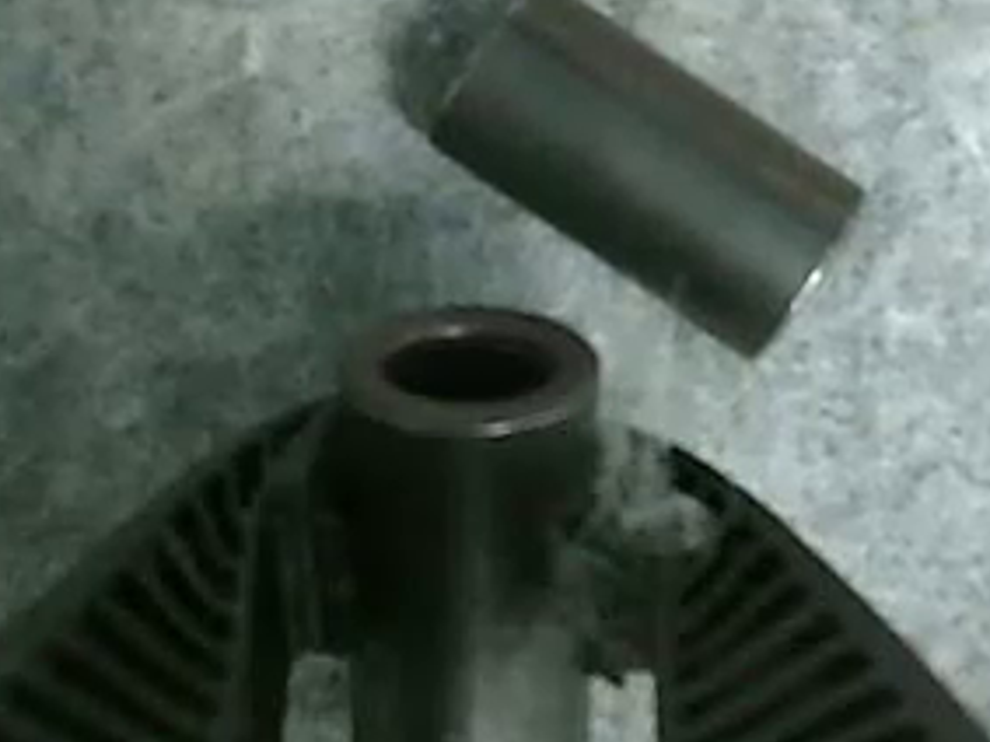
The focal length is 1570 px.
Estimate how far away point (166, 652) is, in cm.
9.4
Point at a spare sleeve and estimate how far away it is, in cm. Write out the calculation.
Pixel: (648, 166)
Edges: (472, 49), (814, 280)
Size in pixels = sqrt((814 - 472)^2 + (280 - 49)^2) = 413 px
True size ≈ 3.3 cm
Depth = focal length * true size / size in pixels = 1570 * 3.3 / 413 = 12.5 cm
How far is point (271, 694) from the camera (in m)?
0.10
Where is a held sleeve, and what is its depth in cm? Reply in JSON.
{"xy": [460, 666], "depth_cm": 10.6}
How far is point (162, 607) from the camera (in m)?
0.10
